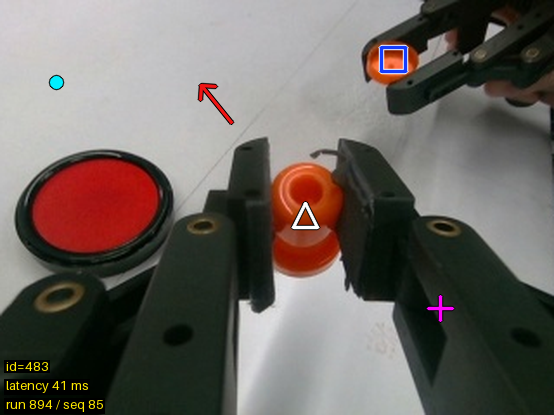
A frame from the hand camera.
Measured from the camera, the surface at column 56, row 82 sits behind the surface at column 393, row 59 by three centimetres.
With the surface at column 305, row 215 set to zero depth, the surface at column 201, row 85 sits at seventeen centimetres.
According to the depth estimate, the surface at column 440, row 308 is six centimetres from the camera.
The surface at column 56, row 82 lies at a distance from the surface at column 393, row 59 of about twenty-one centimetres.
